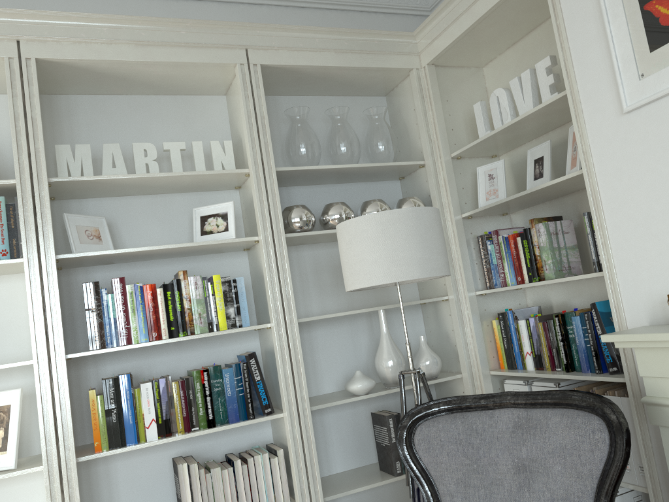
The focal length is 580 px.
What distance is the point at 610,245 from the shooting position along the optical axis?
2.13 metres

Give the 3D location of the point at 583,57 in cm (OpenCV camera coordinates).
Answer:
(93, -72, 216)

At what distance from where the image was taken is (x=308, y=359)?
3.05m

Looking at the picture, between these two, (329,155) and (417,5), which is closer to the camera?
(329,155)

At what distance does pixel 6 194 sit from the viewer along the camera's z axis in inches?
98.4

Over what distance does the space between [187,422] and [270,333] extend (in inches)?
21.6

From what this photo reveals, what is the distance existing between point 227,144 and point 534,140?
5.08 feet

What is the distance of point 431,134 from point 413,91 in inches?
10.5

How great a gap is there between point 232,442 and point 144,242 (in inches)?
42.0

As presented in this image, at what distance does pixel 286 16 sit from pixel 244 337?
183cm

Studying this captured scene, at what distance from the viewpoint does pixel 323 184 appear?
3.22m

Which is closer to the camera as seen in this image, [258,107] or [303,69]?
[258,107]

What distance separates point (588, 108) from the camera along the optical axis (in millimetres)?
2161

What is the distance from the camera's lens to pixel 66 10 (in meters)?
2.87

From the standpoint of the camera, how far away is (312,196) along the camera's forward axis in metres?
3.20

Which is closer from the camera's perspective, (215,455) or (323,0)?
(215,455)

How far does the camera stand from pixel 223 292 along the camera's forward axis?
8.70 feet

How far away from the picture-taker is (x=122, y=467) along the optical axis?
264 cm

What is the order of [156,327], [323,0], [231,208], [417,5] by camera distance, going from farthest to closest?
[417,5] > [323,0] > [231,208] > [156,327]

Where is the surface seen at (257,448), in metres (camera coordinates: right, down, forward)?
(-0.36, 0.92, 2.71)

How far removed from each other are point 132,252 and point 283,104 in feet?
4.07

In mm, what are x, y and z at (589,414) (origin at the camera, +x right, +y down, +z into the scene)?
(799, 513, 1816)

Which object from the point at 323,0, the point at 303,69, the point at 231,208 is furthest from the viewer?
the point at 323,0
